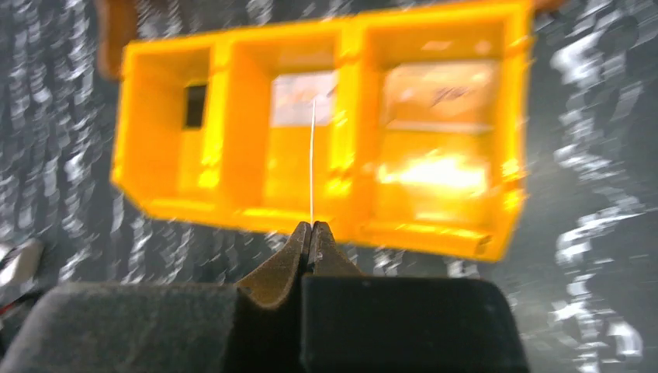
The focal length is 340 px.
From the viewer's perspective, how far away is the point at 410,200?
308 millimetres

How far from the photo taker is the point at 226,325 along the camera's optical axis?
34 millimetres

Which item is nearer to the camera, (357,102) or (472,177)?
(357,102)

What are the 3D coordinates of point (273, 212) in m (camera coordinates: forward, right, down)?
(0.313, -0.052, 0.021)

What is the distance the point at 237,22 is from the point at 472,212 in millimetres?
331

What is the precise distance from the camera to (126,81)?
1.104 feet

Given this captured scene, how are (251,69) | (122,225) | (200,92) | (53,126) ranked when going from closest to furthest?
(251,69) → (200,92) → (122,225) → (53,126)

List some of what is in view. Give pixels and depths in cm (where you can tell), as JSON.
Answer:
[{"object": "glossy orange plastic bin", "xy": [233, 214], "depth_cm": 32.0}, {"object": "credit card", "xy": [312, 155]}]

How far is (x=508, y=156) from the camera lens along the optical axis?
0.217 metres

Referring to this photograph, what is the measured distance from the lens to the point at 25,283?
500 millimetres

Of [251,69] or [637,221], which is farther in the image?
[251,69]

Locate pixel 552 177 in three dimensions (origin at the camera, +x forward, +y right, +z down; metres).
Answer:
(0.273, 0.182, -0.010)

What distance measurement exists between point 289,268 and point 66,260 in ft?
1.751

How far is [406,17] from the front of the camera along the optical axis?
0.244m

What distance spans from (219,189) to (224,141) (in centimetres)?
4.3

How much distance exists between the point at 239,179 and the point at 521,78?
24.4 cm

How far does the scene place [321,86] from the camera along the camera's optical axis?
345 millimetres

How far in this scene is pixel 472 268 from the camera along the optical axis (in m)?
0.291
